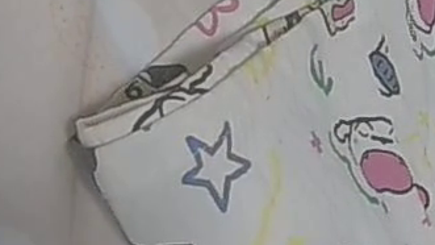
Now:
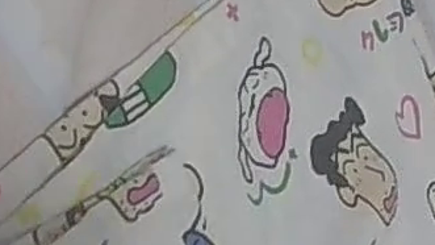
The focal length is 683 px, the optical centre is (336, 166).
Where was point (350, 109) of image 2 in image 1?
out of view
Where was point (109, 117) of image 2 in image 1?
out of view
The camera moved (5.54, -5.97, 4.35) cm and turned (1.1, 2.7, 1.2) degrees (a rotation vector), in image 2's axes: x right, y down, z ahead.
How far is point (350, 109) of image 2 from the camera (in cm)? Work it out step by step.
In image 1: out of view, so can't triangulate
Depth by eye ≈ 32.4 cm
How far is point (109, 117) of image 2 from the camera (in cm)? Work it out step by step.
In image 1: out of view, so can't triangulate
Depth by eye ≈ 22.2 cm
